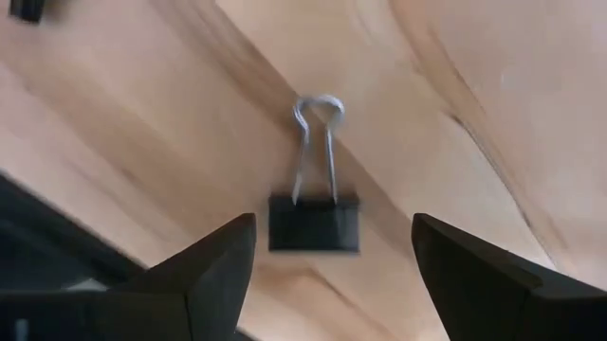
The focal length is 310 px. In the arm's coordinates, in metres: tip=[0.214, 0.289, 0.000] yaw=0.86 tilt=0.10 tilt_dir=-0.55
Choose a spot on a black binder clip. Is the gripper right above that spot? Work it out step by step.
Black binder clip: at (313, 221)
Spot straight below the gripper: (336, 209)
Offset right in the picture ≈ -0.009 m
Offset up in the picture ≈ -0.005 m
Picture right, in the arm's axes = (cos(yaw), sin(yaw)) = (cos(0.86), sin(0.86)) = (0.652, 0.758)
Picture up, in the arm's axes = (-sin(yaw), cos(yaw)) = (-0.758, 0.652)
Move = offset right * picture right + offset up * picture up = -0.009 * (0.652, 0.758) + (-0.005) * (-0.758, 0.652) = (-0.002, -0.010) m
New position = tip + move = (0.214, 0.289) + (-0.002, -0.010) = (0.212, 0.279) m
Distance to move = sqrt((-0.002)^2 + (-0.010)^2) = 0.010 m
Lined up (within 0.02 m)? 0.010 < 0.02, so yes
